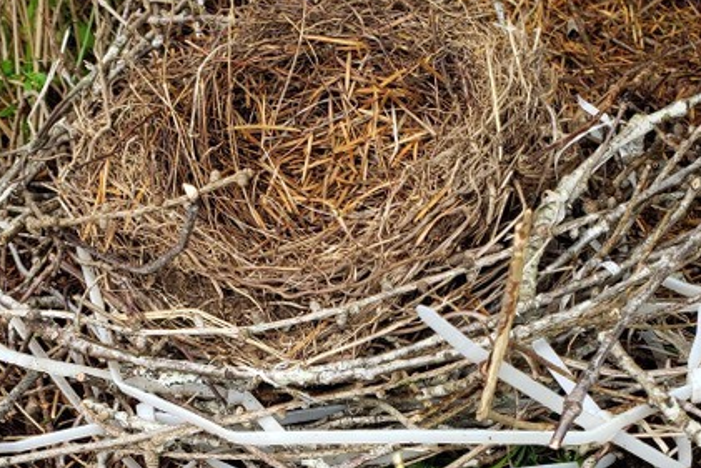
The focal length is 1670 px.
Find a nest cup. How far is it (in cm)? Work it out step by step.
Location: (308, 157)
Opposite edges: (79, 217), (548, 92)
Size in the image = sqrt((548 - 79)^2 + (217 - 92)^2) = 485 px
Actual size ≈ 14.3 cm
Distance = focal length * actual size / size in the image = 1670 * 14.3 / 485 = 49.2 cm
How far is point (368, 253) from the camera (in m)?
0.468
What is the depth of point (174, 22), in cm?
51.3
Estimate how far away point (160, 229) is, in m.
0.473
